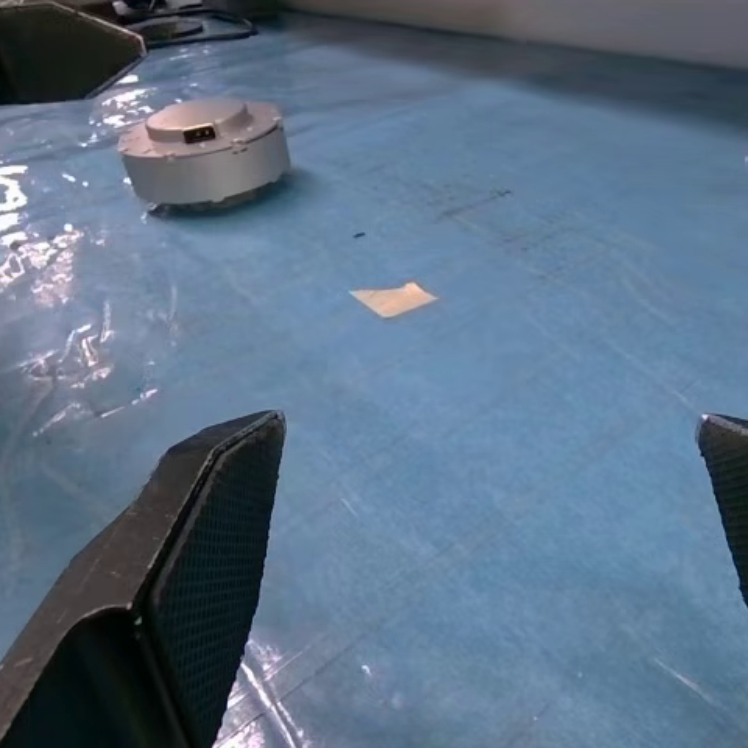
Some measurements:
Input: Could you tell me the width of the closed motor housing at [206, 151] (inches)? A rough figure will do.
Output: 3 in
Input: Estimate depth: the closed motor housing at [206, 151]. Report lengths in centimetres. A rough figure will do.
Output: 32 cm
